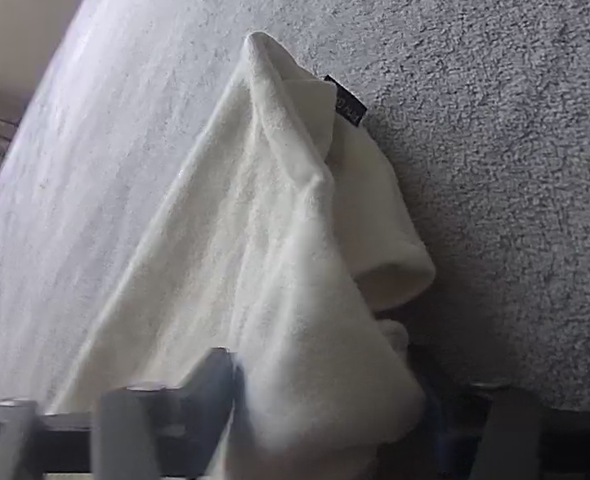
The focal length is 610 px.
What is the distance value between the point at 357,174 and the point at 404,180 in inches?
0.85

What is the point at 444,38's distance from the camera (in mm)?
181

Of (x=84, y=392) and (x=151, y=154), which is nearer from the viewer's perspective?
(x=84, y=392)

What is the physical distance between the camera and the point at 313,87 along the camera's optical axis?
17.2 cm

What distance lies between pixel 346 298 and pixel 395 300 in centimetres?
2.8

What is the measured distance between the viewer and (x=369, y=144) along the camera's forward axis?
0.171 metres

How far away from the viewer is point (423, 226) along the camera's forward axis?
0.160m

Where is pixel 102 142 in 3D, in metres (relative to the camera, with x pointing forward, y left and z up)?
(0.555, 0.184, 0.091)

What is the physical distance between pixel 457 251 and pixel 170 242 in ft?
0.379

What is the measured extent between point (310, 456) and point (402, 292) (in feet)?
0.151

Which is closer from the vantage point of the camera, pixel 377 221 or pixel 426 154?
pixel 377 221

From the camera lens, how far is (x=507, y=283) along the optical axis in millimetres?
136

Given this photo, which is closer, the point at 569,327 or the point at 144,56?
the point at 569,327

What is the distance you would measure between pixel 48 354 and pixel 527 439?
46.9cm

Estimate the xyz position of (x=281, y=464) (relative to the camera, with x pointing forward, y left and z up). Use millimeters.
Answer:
(117, 3, -45)

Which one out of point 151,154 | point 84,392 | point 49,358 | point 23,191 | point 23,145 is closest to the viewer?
point 84,392

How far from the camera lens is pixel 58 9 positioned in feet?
7.346

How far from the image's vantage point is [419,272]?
14.0 cm

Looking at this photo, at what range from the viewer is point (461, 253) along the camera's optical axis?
5.84 inches

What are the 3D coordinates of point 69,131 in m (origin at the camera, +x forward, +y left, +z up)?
(0.754, 0.297, 0.141)

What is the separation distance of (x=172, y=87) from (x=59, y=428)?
361mm

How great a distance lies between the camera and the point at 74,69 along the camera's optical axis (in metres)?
0.945

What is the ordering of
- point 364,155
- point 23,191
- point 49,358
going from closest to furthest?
point 364,155
point 49,358
point 23,191
